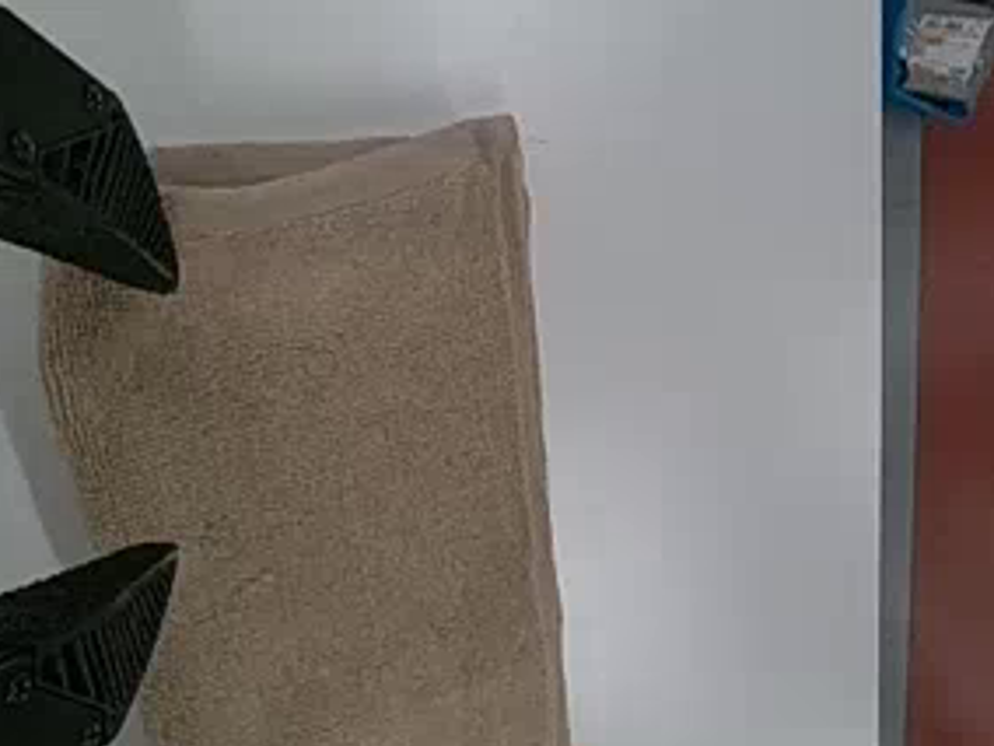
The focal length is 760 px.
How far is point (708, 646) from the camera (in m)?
0.390
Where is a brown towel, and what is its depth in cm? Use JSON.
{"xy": [295, 404], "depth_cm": 24.8}
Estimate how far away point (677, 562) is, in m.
0.365
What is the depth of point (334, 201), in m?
0.241
